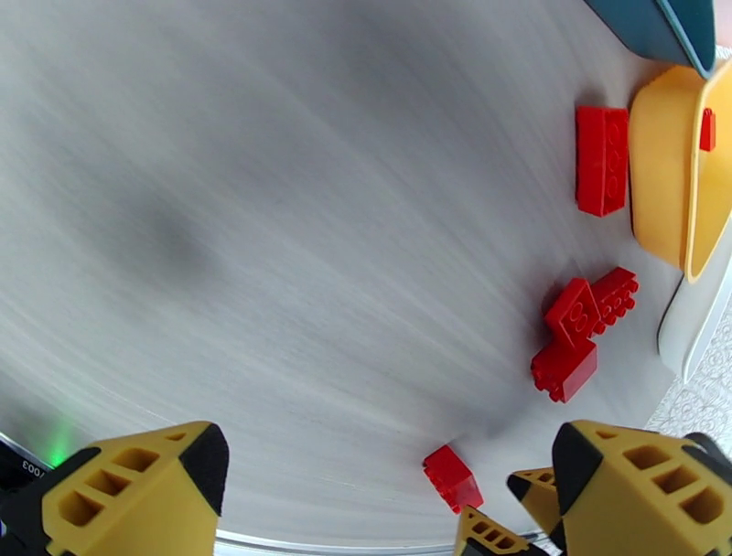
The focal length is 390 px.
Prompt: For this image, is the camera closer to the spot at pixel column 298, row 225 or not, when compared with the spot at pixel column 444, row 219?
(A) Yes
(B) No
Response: (A)

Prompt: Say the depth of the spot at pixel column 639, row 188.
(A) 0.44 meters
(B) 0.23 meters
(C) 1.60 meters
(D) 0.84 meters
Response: (B)

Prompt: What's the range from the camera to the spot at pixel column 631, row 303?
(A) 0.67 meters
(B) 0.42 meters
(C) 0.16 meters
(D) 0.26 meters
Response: (D)

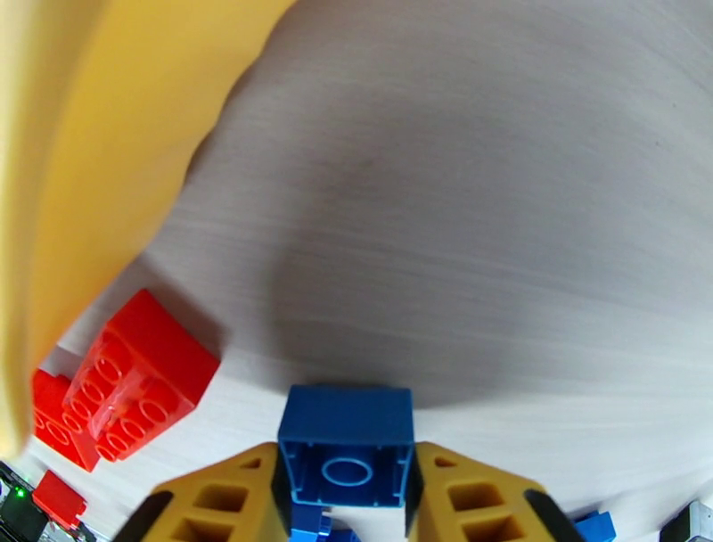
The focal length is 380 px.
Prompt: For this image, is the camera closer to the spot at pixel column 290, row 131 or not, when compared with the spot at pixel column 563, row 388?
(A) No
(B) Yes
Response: (B)

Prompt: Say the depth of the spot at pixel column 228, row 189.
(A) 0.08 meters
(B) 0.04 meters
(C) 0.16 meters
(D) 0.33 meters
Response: (A)

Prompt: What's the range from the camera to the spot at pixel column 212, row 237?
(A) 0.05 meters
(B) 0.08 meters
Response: (B)

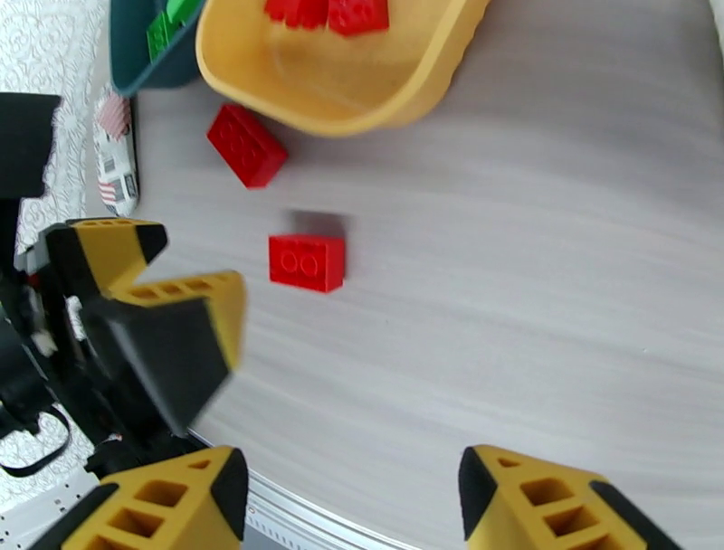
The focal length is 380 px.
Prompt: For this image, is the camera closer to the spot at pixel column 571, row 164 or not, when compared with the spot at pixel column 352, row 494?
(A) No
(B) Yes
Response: (B)

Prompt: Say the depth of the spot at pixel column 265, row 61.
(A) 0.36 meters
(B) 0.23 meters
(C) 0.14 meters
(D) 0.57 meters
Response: (B)

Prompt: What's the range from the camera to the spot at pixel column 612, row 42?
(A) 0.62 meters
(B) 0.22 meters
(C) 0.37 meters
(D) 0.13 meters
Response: (D)

